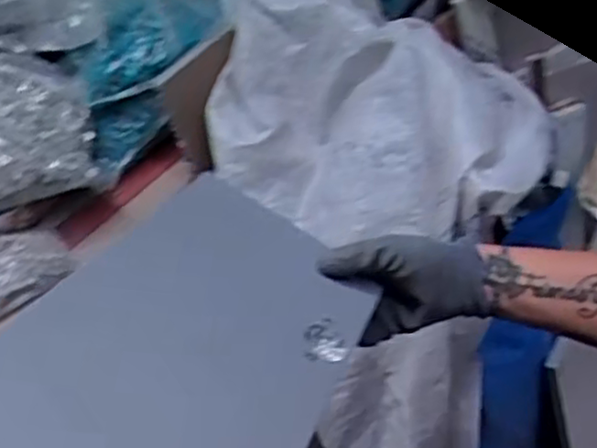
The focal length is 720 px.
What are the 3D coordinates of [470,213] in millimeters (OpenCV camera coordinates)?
(177, -11, 735)

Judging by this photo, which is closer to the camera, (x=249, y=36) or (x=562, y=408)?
(x=249, y=36)

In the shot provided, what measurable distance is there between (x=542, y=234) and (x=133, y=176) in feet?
1.832

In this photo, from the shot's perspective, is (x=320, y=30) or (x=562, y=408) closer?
(x=320, y=30)

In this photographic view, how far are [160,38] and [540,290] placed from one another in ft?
2.023

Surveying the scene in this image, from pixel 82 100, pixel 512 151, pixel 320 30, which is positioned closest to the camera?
pixel 512 151

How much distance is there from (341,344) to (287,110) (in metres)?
0.454

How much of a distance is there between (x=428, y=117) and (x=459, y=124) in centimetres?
4.0

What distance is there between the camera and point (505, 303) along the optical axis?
1.954 feet

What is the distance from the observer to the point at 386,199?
0.854 metres

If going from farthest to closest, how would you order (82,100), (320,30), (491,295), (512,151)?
(82,100)
(320,30)
(512,151)
(491,295)

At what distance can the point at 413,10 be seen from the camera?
1.180 m

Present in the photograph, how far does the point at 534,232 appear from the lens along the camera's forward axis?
90.2 cm

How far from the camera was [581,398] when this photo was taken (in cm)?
99.7

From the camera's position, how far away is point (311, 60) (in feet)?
2.877

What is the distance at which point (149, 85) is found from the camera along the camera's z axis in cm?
96.6

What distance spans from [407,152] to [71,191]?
0.453 meters

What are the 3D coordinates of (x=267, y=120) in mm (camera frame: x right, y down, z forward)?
(-41, -140, 967)

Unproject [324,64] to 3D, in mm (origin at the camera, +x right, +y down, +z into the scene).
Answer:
(32, -195, 872)

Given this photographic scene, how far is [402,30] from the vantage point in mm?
837

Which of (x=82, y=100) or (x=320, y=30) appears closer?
(x=320, y=30)

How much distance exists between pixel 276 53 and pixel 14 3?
16.04 inches

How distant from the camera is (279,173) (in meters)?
0.902
